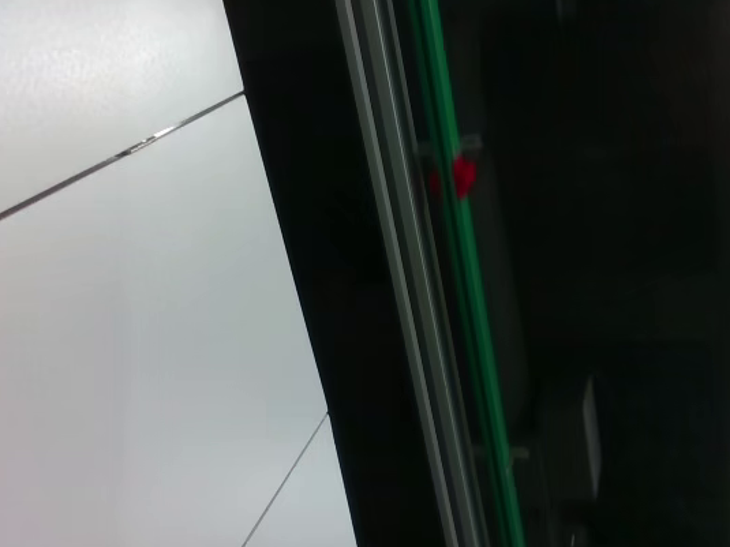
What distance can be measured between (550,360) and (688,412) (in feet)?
1.11

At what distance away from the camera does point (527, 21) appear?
5.882ft

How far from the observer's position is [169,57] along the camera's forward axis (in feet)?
2.48

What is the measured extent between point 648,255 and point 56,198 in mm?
1562

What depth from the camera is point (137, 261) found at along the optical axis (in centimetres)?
66.9

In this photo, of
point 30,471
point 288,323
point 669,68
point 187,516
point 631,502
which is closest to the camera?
point 30,471

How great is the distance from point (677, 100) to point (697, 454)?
34.53 inches

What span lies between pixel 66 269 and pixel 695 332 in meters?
1.66

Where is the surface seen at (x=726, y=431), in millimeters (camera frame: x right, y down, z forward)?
(859, 378, 2006)

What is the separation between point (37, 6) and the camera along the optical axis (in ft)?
1.99

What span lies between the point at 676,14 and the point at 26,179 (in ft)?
4.78

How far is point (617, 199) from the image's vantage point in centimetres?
187.2

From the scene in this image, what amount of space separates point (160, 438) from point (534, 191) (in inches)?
55.26

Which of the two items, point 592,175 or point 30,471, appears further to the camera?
point 592,175

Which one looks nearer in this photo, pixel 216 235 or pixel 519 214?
pixel 216 235

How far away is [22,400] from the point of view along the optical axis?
1.754 ft

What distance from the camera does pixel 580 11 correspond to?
1755 mm

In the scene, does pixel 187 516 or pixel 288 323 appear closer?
pixel 187 516

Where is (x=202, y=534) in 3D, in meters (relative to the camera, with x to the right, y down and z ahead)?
(-0.139, 0.223, 0.705)

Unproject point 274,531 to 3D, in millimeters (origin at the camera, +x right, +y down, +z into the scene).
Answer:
(-90, 257, 823)

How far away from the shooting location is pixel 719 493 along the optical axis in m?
2.07

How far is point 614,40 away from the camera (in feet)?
5.75

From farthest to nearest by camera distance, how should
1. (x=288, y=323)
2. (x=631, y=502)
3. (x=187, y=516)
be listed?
(x=631, y=502) → (x=288, y=323) → (x=187, y=516)
